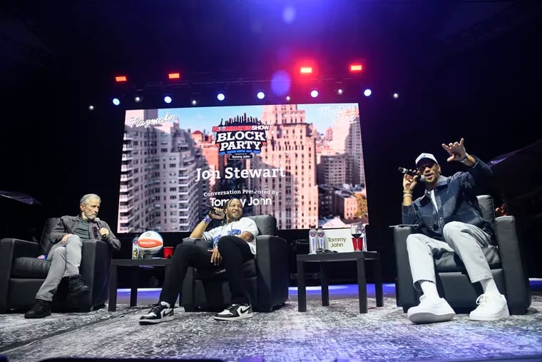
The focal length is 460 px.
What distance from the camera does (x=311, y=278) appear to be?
6.21 metres

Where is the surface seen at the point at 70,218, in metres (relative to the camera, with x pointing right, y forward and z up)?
(-1.69, 3.92, -0.31)

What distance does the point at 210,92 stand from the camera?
6414 mm

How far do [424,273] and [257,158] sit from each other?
3.89 metres

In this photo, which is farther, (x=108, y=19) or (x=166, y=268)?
(x=108, y=19)

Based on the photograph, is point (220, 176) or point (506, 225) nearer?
point (506, 225)

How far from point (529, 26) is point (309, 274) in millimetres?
4229

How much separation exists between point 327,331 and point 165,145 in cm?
458

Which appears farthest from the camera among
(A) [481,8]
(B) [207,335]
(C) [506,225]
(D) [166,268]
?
(A) [481,8]

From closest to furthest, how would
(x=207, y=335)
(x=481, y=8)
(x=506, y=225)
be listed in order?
1. (x=207, y=335)
2. (x=506, y=225)
3. (x=481, y=8)

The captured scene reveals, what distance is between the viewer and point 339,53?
669 cm

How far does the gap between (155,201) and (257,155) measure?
1544 millimetres

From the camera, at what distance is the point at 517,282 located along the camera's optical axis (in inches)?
103

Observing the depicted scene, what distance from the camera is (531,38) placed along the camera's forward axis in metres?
5.84

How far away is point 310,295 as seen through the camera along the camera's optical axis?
493 centimetres

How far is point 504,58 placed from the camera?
6148 millimetres

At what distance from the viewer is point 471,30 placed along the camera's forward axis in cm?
603

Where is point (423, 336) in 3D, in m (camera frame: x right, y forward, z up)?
(0.67, 2.03, -0.68)

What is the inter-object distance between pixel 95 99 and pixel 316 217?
351cm

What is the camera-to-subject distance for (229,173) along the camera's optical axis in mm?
6270

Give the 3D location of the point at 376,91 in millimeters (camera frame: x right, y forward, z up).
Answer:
(1466, 6449, 1242)

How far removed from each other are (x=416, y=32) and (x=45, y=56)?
5.17m
